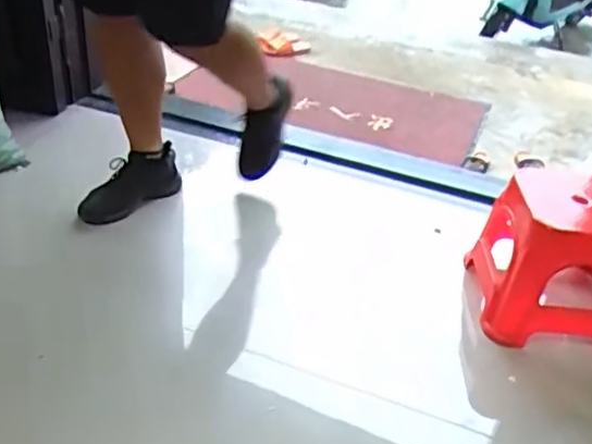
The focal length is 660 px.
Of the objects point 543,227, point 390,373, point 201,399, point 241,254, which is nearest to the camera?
point 543,227

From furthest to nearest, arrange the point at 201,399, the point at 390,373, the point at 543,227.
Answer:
the point at 390,373
the point at 201,399
the point at 543,227

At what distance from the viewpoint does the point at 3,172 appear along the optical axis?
5.923 ft

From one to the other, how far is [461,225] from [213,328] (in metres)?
0.790

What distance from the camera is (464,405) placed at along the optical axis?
7.117ft

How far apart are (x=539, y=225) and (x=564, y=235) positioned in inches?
1.91

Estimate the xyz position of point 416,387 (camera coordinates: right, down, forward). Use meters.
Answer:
(0.404, 0.558, 2.207)

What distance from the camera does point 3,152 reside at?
181.8cm

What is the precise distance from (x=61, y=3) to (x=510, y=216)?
152.4 cm

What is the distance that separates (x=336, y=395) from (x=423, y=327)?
0.370 meters

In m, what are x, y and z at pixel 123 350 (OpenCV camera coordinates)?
(-0.507, 0.380, 1.948)

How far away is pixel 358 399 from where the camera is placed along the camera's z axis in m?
2.077

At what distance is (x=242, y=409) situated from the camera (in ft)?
6.629

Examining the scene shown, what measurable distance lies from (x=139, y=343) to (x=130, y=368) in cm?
9.3

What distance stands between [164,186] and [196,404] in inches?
28.10

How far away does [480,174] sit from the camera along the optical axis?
2.015 m

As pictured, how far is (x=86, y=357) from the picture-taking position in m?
1.969

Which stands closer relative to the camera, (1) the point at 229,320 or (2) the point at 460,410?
(1) the point at 229,320

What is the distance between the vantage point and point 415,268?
208.5 cm

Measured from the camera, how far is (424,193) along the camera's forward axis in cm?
192.7

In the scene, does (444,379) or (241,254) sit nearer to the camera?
(241,254)

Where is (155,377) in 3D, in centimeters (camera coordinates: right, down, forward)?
(-41.8, 46.0, 196.1)

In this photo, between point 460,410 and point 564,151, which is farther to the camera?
point 564,151
